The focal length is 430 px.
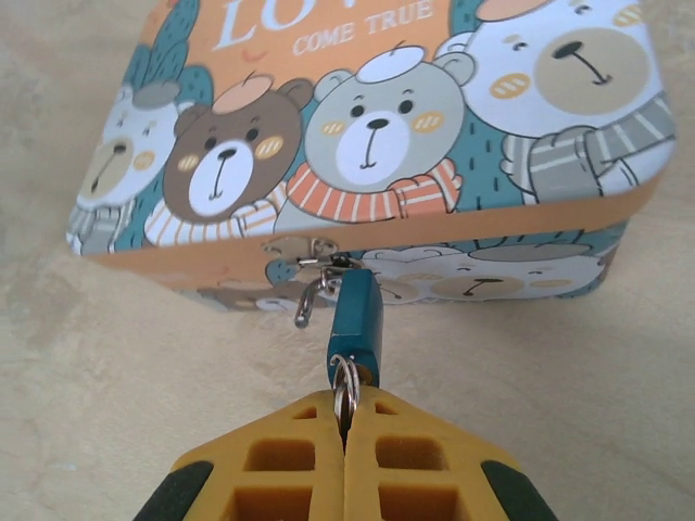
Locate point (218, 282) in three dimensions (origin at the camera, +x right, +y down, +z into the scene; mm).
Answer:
(-44, 9, 150)

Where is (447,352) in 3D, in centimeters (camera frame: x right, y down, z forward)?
(3.7, 3.4, 15.4)

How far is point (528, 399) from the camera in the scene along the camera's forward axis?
139 mm

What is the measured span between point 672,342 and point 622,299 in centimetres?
1.8

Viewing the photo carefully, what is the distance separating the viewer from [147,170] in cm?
14.3

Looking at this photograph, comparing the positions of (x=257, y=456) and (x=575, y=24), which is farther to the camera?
(x=575, y=24)

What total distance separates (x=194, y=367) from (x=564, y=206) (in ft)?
0.54

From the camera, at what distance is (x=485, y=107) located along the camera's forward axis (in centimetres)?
9.9

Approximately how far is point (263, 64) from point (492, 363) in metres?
0.13

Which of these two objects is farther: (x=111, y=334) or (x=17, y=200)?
(x=17, y=200)

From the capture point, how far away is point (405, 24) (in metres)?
0.12

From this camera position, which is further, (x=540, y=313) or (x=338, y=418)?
(x=540, y=313)

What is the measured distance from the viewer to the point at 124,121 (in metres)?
0.16

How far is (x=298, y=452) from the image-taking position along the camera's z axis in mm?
73

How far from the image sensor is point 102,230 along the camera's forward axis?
5.53 inches

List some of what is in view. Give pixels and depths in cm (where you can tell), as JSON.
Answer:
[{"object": "padlock", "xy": [356, 315], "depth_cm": 9.4}, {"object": "key ring", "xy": [344, 382]}]

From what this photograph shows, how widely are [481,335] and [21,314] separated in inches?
10.40

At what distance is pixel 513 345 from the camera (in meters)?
0.15
